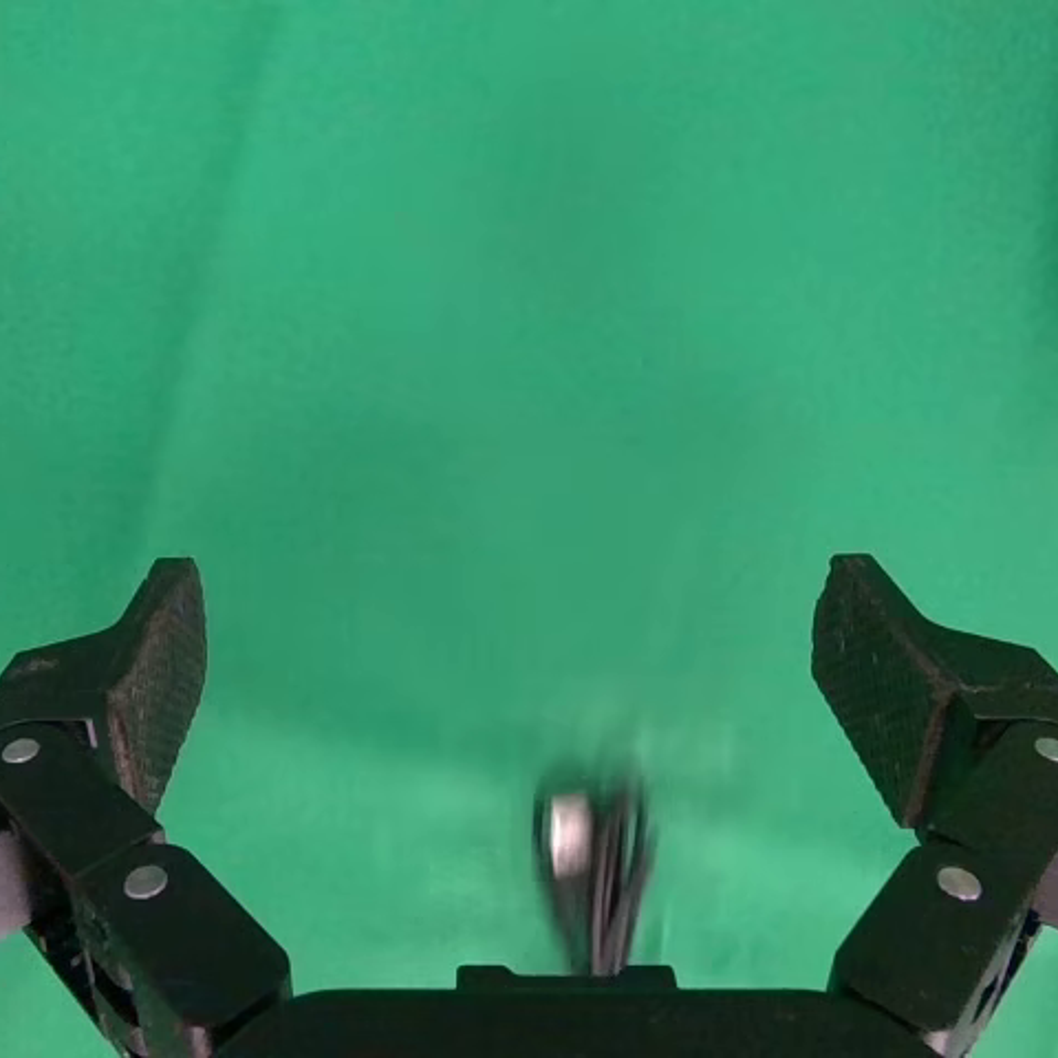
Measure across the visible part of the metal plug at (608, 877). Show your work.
Real span ~ 3.4 cm
Edges: (544, 882), (647, 875)
Apparent span = sqrt((647 - 544)**2 + (882 - 875)**2) = 103 px
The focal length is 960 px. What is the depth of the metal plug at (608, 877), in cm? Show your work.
Depth = focal length * real span / apparent span = 960 * 3.4 / 103 = 31.7 cm
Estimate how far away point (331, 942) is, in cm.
29.6
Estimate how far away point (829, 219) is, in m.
0.307
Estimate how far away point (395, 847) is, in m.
0.298
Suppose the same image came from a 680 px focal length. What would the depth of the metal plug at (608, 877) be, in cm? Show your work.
Depth = focal length * real span / apparent span = 680 * 3.4 / 103 = 22.4 cm
